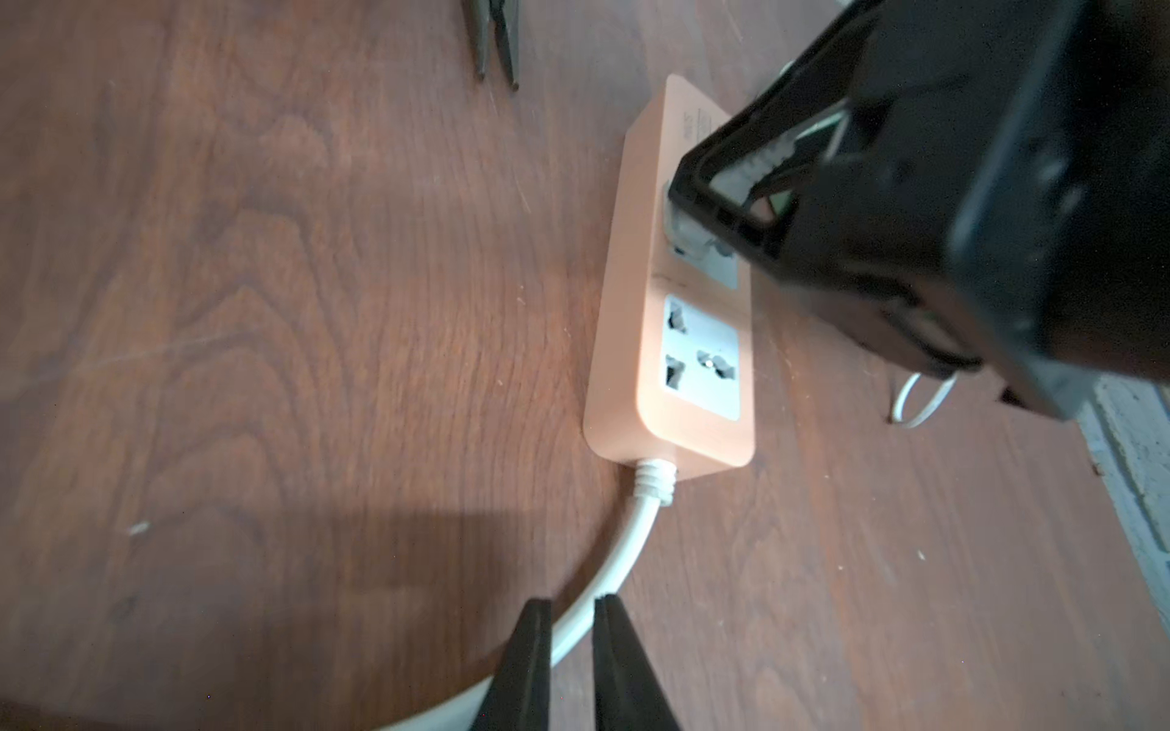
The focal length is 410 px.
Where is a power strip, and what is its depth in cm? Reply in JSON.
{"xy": [668, 399], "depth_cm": 11.5}
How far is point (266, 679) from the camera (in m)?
0.082
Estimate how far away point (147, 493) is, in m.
0.081
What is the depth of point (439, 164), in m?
0.135
